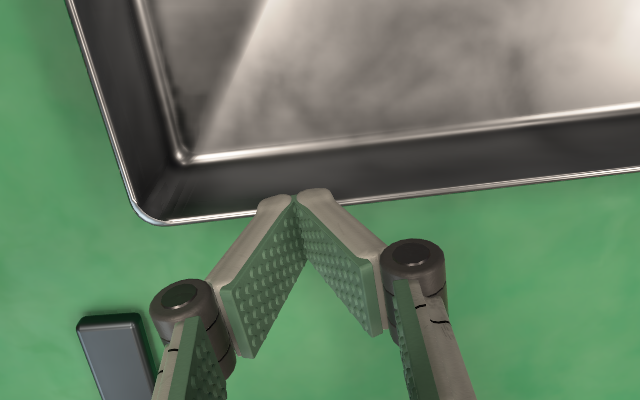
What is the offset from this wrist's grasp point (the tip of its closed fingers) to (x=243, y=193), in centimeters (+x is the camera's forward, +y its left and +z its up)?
(3.8, 2.5, 1.4)

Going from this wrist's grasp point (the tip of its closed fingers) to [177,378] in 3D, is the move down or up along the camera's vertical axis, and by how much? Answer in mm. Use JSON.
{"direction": "down", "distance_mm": 24}

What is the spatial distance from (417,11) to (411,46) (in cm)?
1.4

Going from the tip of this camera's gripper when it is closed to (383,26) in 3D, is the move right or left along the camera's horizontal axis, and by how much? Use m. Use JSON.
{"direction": "right", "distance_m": 0.034}

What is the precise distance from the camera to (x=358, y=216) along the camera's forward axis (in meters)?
0.25

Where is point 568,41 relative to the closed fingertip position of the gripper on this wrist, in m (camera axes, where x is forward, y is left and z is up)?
(0.053, -0.117, 0.083)

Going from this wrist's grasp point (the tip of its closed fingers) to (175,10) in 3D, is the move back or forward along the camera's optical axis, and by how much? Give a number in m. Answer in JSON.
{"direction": "forward", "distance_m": 0.038}

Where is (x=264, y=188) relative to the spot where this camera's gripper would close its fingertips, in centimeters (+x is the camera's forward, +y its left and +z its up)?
(4.0, 1.7, 1.6)

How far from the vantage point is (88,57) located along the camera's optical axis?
0.502 feet

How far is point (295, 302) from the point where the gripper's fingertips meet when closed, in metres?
0.13

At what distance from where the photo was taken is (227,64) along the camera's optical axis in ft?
0.68

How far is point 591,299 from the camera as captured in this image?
0.937 feet

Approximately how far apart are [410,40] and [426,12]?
0.042 feet

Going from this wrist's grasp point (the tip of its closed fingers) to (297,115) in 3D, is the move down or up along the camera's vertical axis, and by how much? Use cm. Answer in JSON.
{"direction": "up", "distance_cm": 5.1}

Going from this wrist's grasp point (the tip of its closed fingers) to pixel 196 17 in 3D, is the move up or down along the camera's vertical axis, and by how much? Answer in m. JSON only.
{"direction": "up", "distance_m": 0.088}

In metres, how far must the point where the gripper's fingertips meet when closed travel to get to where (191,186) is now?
0.07

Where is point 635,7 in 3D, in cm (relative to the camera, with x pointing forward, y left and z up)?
(20.6, -13.8, 8.4)

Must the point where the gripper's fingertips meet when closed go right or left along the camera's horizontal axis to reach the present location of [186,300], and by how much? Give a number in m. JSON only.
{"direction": "left", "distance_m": 0.026}

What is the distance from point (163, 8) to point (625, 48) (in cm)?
20.5

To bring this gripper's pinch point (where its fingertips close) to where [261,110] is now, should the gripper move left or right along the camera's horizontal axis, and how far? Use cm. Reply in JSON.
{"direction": "left", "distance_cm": 2.1}
